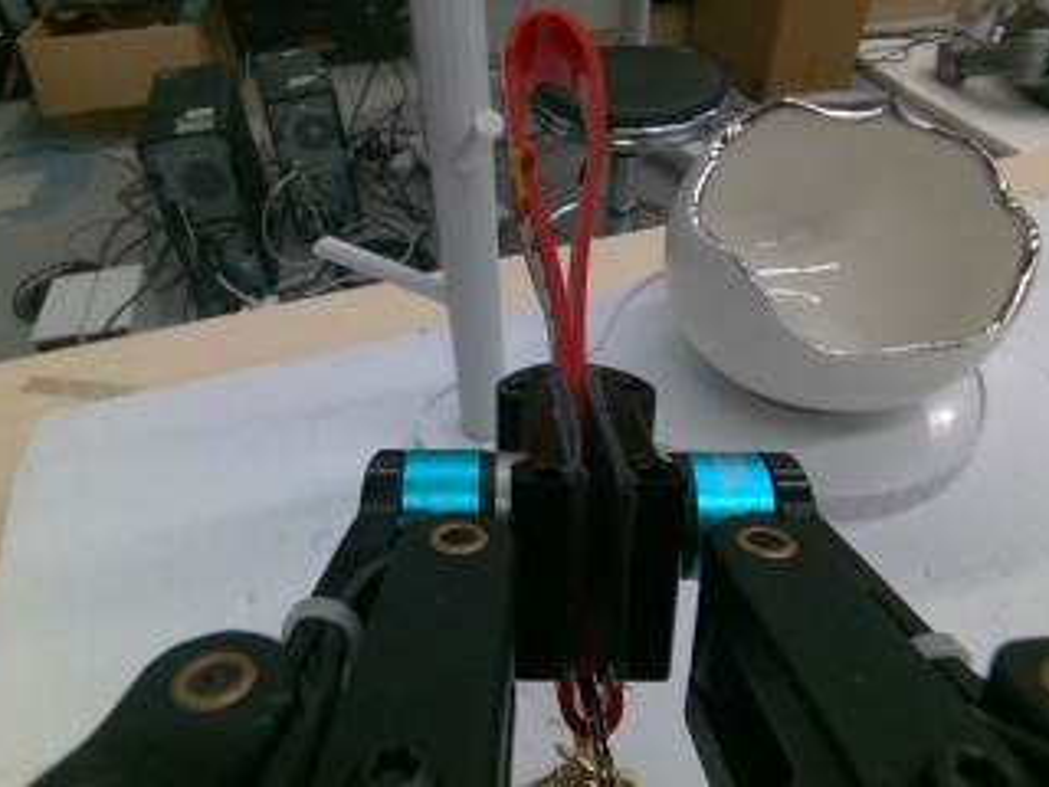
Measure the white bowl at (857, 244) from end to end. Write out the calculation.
Physical size ≈ 12.5 cm
Opposite edges: (686, 178), (1000, 335)
Size in pixels = √((1000 - 686)² + (335 - 178)²) = 351 px
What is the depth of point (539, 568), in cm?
8.2
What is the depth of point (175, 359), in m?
0.39
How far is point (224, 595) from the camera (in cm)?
26.5
